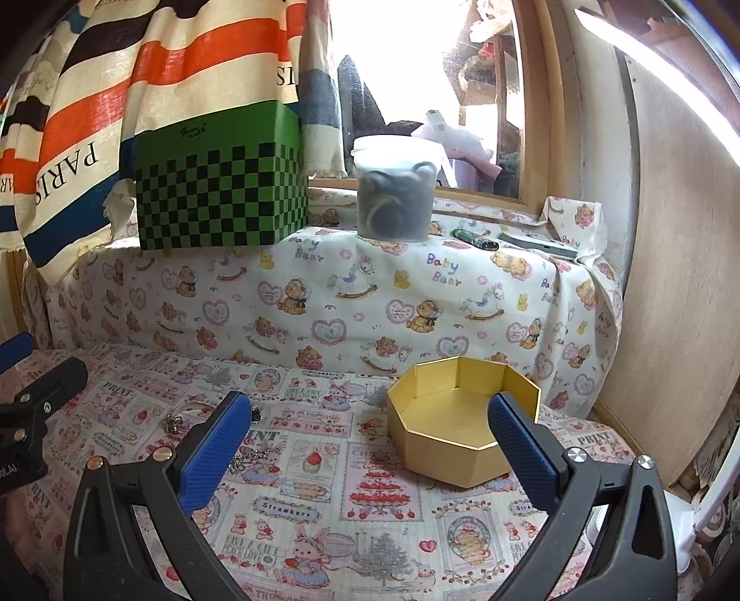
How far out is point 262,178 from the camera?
0.211 m

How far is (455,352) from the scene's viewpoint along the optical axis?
0.982 feet

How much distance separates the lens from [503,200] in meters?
0.380

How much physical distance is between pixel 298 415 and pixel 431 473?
127 millimetres

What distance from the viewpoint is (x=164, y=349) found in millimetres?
306

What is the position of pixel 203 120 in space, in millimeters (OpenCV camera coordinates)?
(-154, -175, 183)

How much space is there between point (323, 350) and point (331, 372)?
26 millimetres

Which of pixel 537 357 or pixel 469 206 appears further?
pixel 469 206

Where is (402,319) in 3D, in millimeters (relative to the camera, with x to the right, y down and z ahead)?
(32, 7, 285)

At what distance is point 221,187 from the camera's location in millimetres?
212

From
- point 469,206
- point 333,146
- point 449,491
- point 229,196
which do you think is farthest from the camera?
point 469,206

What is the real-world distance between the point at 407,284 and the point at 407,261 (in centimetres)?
2.3

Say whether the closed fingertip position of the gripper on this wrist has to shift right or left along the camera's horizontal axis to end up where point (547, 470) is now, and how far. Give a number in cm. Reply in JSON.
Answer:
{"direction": "right", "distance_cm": 4.8}

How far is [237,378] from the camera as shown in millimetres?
277

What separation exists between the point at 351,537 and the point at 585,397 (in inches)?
13.83

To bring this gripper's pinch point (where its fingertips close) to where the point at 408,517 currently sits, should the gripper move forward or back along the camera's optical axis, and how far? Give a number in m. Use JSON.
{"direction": "forward", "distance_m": 0.019}

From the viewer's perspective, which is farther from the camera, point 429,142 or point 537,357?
point 537,357

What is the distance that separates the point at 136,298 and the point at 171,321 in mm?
68

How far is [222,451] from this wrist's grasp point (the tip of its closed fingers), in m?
0.073

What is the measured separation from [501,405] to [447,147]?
0.431 m

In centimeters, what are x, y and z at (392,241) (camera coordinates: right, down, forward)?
(2.1, -6.8, 26.7)

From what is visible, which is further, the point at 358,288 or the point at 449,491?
the point at 358,288

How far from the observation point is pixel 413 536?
0.134 metres

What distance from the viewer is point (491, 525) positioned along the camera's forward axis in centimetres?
13.5

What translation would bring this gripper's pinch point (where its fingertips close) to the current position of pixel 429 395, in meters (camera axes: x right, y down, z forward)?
(0.057, 0.046, 0.138)

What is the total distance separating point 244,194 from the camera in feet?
0.709

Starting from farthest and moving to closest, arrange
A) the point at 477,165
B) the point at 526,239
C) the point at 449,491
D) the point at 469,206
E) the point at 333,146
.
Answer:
the point at 477,165 > the point at 469,206 > the point at 526,239 > the point at 333,146 > the point at 449,491
